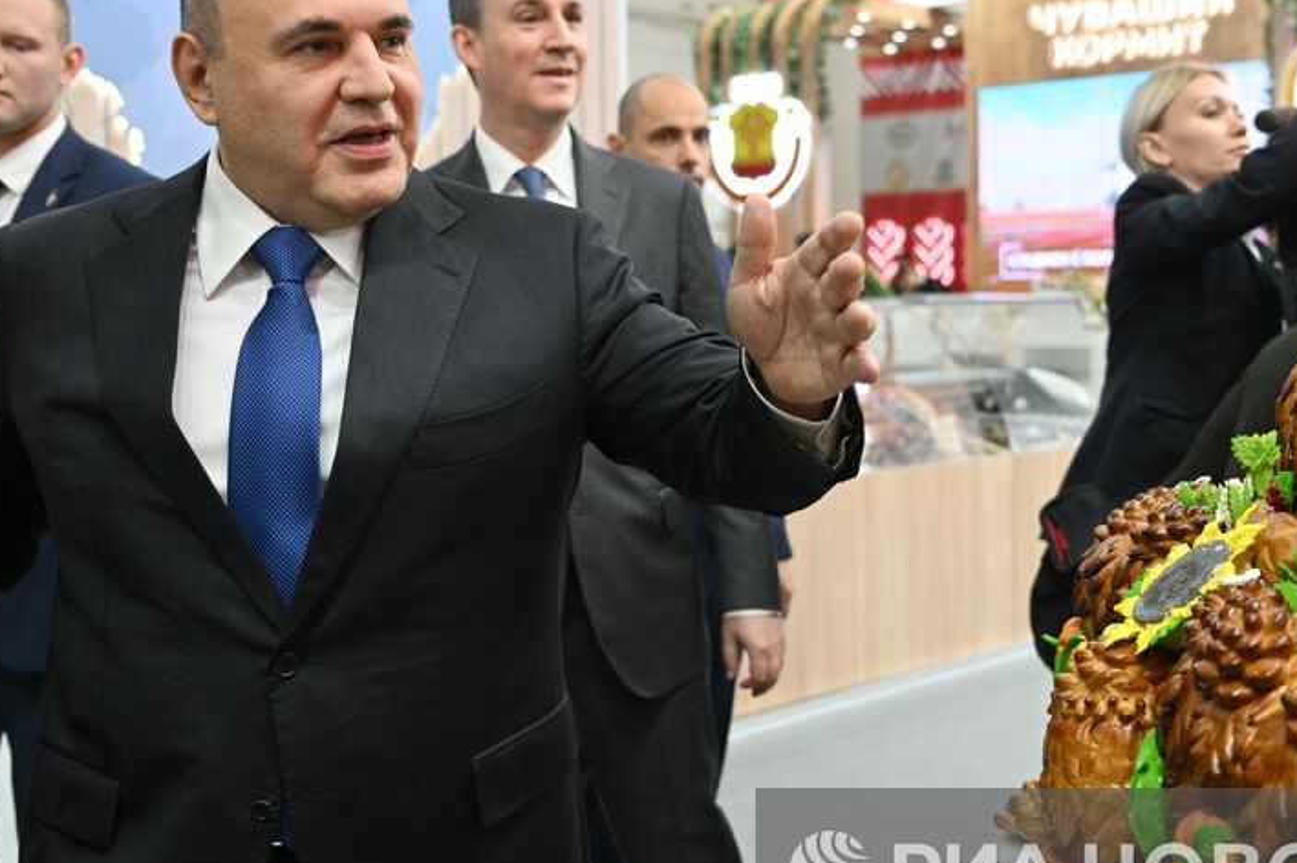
<question>Width across the patterned blue tie seen at (280, 414), please. Reply in plain English.</question>
<answer>The real width of the patterned blue tie seen at (280, 414) is roughly 0.08 meters.</answer>
